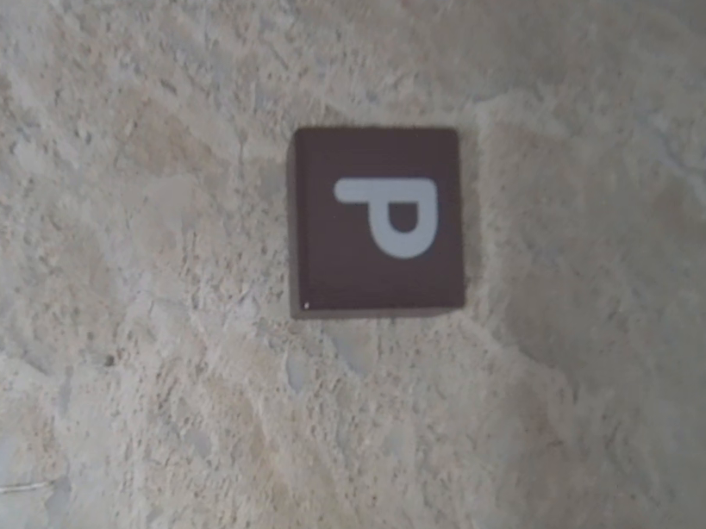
Q: What is the distance between the camera and point 91,475? Measure in inches. A rough figure will do. Tell me briefly.
A: Depth: 4 inches.
Q: If I drew a straight line from point 271,365 to point 604,295, how long would it be? Measure in inches. A rough figure will do. Answer in a sentence.
A: The distance is about 3 inches.
Q: So how far away from us is point 159,420 in this picture? Measure in inches. A rough figure will do. Answer in a sentence.
A: Its depth is about 4 inches.
Q: In this image, is point 477,322 over 10 inches away from the camera? Write 1 for yes and 0 for no.
A: 0
Q: Estimate the distance from the camera to point 659,22. Measure in inches. A rough figure will do. Tell me briefly.
A: Roughly 6 inches.
Q: the depth at point 271,365? Measure in inches. A rough figure will do. Tell me briefly.
A: Maybe 5 inches.
Q: Along the viewing direction, how far away is point 27,28? Measure in inches. A rough figure will do. Tell me briefly.
A: About 5 inches.
